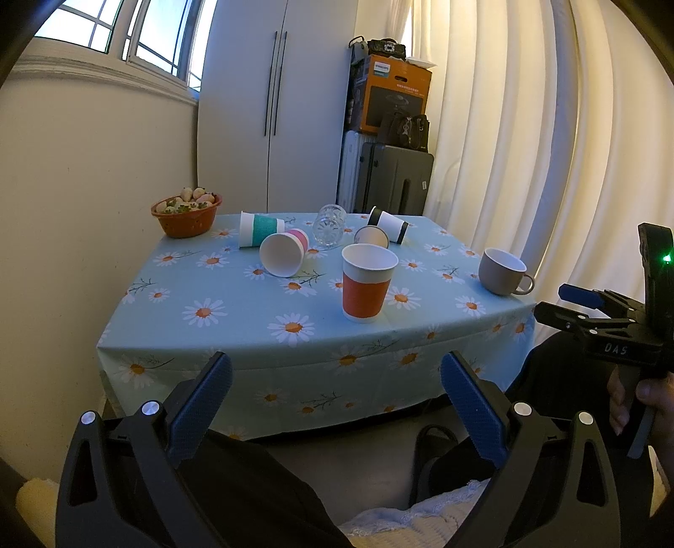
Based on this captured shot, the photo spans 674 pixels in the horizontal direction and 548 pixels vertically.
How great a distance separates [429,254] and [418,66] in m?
1.451

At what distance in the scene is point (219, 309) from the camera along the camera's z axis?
34.1 cm

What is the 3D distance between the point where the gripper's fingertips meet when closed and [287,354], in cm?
19.8

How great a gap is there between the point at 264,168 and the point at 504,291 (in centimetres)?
163.4

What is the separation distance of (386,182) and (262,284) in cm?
117.9

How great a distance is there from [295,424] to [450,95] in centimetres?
161.9

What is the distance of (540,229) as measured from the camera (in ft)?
2.416

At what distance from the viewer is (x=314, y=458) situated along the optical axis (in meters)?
0.523

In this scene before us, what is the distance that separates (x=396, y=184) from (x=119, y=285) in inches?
55.17

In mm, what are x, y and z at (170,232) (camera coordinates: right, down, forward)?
(-385, -114, 501)

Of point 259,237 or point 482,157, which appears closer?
point 259,237

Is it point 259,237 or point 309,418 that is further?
point 259,237

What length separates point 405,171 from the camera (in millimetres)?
1340

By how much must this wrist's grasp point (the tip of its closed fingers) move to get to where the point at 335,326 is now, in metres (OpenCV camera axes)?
(-0.004, 0.024, 0.211)

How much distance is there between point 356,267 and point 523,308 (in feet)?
1.271

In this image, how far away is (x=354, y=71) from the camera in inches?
52.43

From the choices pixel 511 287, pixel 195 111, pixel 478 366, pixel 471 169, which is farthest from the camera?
pixel 195 111

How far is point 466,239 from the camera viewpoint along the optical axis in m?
1.233

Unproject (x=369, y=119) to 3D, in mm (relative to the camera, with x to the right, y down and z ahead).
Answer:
(184, -982, 1344)

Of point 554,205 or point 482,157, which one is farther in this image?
point 482,157

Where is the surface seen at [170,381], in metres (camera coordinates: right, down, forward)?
(-0.230, 0.136, 0.284)

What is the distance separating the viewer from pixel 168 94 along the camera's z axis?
0.787 metres

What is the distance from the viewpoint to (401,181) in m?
1.362

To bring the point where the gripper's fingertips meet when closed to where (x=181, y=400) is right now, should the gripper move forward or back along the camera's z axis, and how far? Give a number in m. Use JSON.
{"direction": "back", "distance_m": 0.061}

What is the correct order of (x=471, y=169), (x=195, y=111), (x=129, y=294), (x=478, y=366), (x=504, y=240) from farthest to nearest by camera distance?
(x=195, y=111), (x=471, y=169), (x=504, y=240), (x=478, y=366), (x=129, y=294)

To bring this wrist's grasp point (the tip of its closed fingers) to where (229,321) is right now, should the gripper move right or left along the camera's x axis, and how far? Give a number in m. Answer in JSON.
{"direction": "left", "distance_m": 0.145}

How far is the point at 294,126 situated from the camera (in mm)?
1496
